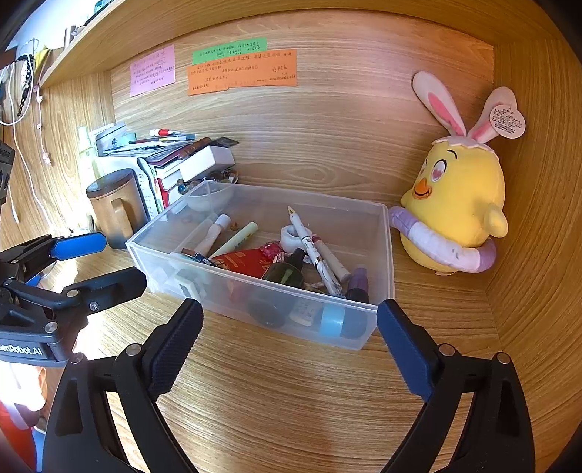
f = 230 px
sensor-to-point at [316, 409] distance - 146 millimetres.
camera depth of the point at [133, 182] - 293 millimetres.
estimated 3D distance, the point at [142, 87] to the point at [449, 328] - 680 millimetres.
